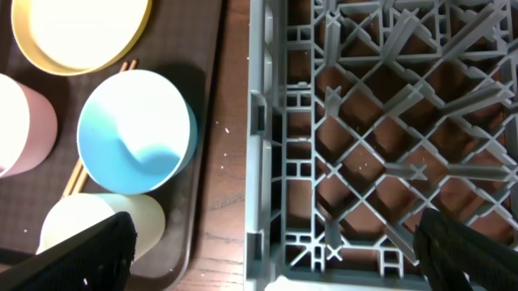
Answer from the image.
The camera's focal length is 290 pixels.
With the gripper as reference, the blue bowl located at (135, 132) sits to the left.
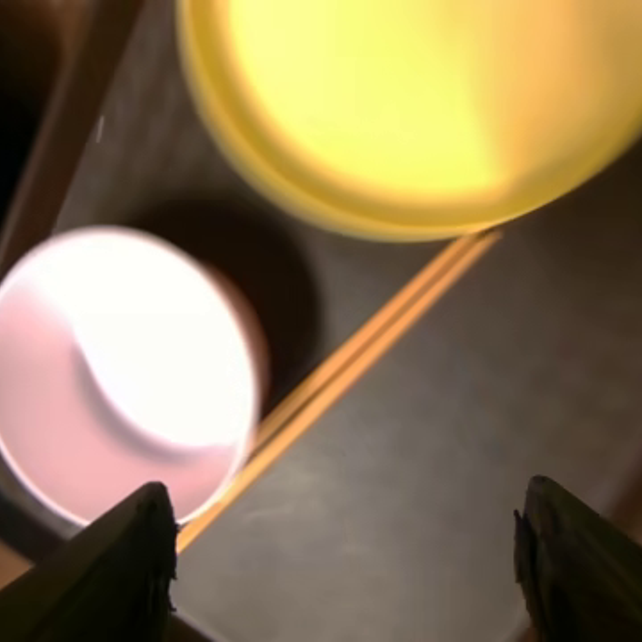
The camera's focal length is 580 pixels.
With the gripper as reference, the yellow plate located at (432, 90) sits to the right.
